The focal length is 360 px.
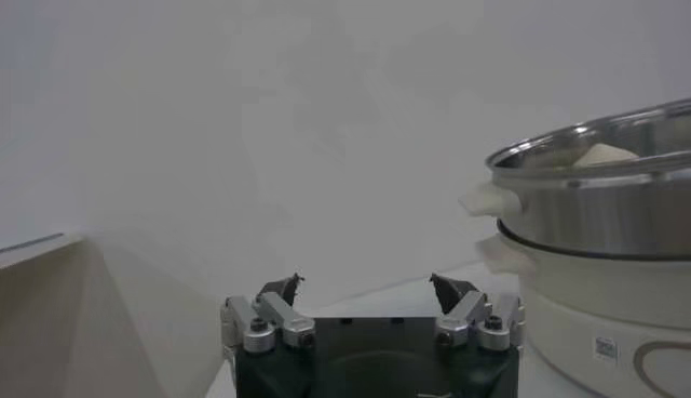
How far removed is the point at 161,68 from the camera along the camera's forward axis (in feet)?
2.02

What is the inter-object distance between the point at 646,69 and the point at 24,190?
1169 mm

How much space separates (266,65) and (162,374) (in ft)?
2.16

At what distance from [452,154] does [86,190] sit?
685 millimetres

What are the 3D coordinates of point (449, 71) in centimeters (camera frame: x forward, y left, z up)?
(62.8, -18.2, 22.8)

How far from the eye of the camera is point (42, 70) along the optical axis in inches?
24.16

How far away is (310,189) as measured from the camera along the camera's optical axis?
0.66 m

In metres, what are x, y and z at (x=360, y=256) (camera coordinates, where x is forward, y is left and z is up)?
(0.688, -0.025, -0.108)

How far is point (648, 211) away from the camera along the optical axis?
0.24m

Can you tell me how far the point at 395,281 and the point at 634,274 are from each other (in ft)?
1.52

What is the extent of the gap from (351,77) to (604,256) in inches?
18.81

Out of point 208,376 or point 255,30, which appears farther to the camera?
point 208,376

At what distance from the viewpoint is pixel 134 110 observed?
630 millimetres

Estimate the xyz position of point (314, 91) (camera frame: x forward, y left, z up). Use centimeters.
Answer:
(62.8, 5.8, 19.2)

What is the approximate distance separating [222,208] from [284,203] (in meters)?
0.12

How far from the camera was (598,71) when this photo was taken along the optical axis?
64.0cm

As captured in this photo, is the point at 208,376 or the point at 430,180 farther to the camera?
the point at 208,376

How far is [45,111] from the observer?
62.7 cm

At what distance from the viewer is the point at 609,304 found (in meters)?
0.28

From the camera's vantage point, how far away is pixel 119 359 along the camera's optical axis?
730 mm

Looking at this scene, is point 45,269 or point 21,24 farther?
point 45,269
